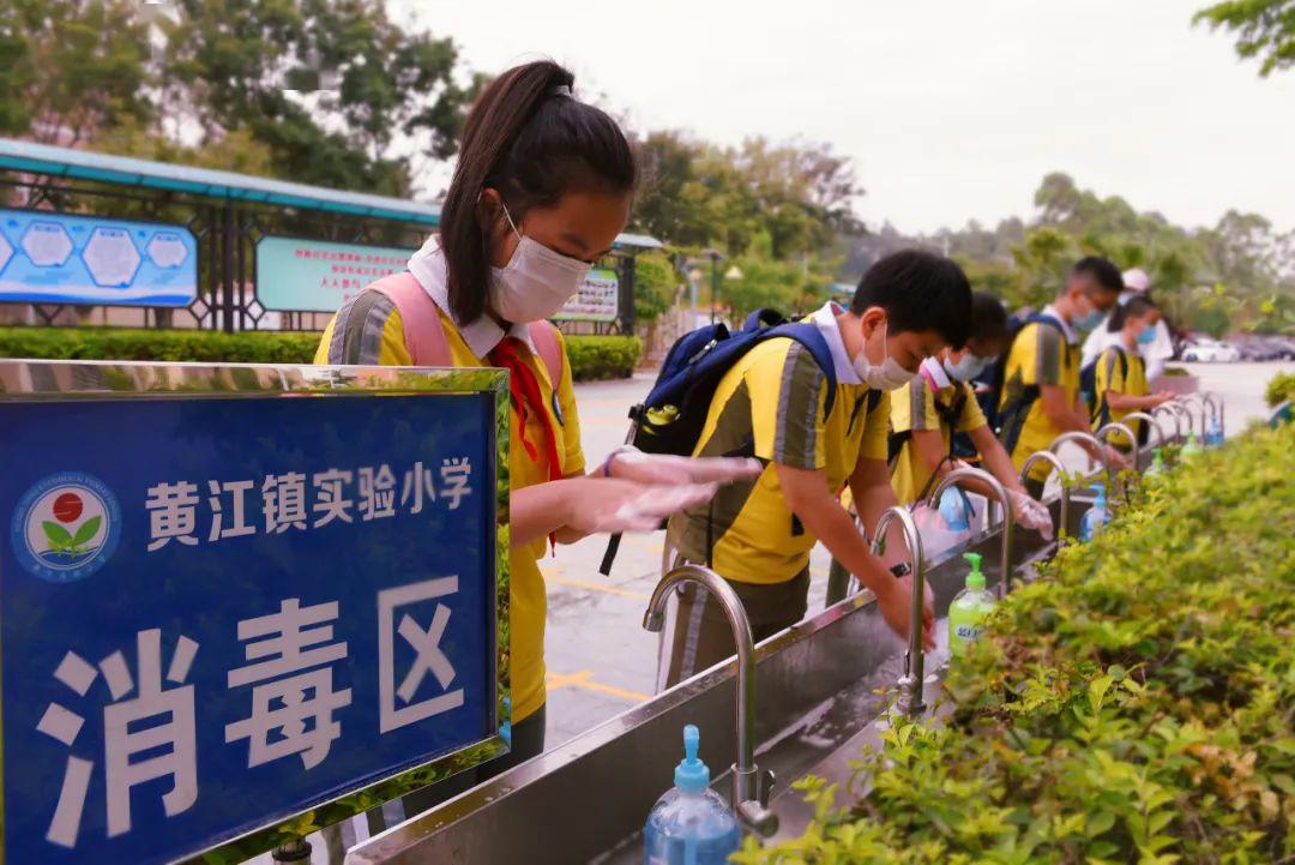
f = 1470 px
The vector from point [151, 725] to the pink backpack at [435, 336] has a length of 0.5 metres.
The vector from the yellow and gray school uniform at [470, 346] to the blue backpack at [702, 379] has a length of 0.6 metres.
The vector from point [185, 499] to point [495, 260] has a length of 0.5 metres.
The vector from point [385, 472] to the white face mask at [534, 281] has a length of 0.4 metres.
